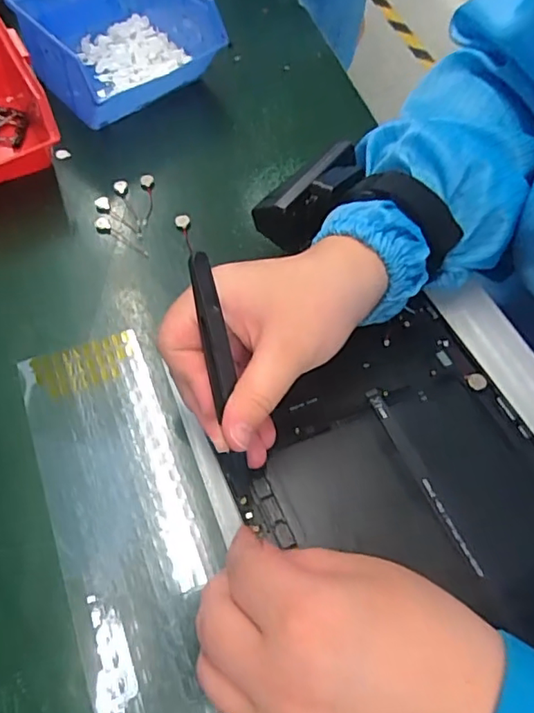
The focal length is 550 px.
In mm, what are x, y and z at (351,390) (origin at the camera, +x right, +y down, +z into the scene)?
(45, 18, 314)

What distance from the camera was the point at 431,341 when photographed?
33.4cm

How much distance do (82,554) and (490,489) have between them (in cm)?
20.2

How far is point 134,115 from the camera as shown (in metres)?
0.427

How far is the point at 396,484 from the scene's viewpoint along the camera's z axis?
29.0 centimetres

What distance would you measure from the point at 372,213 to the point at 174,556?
19.2 centimetres

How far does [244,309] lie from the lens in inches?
9.84

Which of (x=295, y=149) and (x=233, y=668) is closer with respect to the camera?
(x=233, y=668)

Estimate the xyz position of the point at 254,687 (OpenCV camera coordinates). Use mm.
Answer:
(-5, 113, 191)

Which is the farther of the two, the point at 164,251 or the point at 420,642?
the point at 164,251

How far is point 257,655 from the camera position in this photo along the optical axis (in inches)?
7.57

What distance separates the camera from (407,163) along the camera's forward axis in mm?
303

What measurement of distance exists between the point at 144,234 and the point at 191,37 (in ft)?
0.631

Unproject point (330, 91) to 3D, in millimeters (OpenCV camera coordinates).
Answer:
(49, -217, 455)

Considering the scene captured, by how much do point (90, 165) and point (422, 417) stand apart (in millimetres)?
292

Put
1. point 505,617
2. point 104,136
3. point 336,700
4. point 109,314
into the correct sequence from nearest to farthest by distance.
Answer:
point 336,700 → point 505,617 → point 109,314 → point 104,136

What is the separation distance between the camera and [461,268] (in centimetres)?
32.1

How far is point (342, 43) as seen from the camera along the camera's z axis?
0.894 meters

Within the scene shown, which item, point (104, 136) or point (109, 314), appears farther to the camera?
point (104, 136)

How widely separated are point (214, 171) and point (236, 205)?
39mm

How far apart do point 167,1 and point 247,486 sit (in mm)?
396

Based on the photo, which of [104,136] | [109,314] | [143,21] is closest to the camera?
[109,314]

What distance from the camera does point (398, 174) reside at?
0.302 m
